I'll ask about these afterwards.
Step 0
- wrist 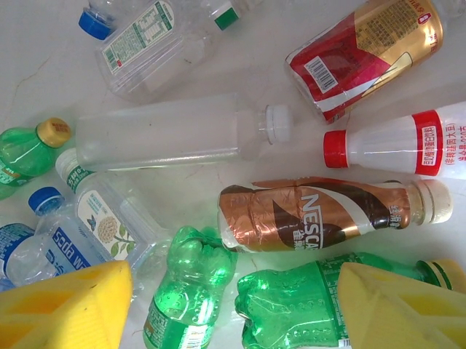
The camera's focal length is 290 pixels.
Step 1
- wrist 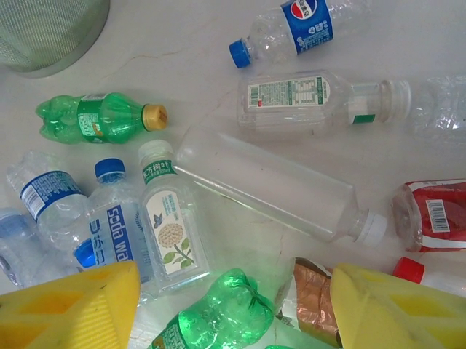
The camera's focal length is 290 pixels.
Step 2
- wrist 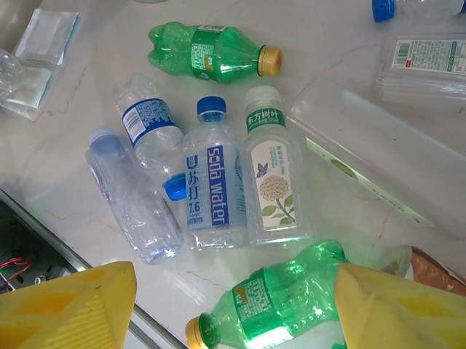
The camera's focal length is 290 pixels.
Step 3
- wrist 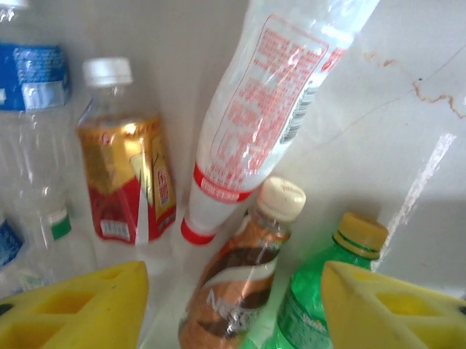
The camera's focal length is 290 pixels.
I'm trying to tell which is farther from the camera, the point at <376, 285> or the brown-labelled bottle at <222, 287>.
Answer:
the brown-labelled bottle at <222, 287>
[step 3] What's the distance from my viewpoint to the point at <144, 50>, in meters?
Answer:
0.212m
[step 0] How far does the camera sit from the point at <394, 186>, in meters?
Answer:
0.204m
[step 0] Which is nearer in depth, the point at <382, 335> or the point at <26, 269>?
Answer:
the point at <382, 335>
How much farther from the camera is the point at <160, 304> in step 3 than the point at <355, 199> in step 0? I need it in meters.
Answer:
0.048m
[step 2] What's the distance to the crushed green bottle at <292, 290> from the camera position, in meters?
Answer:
0.224m
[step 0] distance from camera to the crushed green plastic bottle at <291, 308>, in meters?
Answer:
0.201m
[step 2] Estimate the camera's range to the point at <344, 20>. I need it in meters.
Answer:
0.323m
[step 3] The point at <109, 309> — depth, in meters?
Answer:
0.068m
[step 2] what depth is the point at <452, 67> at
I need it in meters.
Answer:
0.221m
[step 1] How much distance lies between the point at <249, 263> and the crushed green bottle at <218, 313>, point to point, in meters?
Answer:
0.067m
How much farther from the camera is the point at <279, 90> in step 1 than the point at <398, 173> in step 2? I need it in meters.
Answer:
0.054m
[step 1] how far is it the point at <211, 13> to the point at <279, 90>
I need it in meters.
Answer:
0.203m
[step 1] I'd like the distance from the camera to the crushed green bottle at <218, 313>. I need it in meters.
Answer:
0.241m
